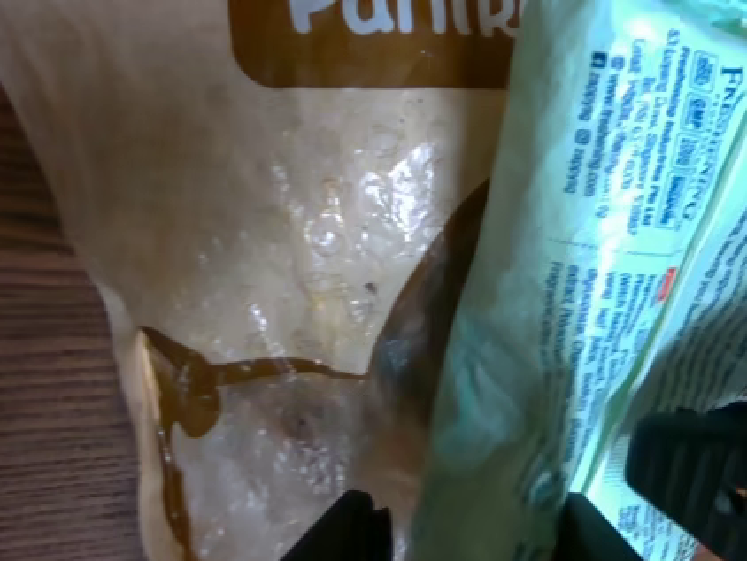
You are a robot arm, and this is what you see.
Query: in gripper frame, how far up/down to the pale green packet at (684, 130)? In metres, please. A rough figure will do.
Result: Move the gripper 0.06 m up.
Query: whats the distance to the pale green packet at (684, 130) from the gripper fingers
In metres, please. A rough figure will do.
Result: 0.07 m away.
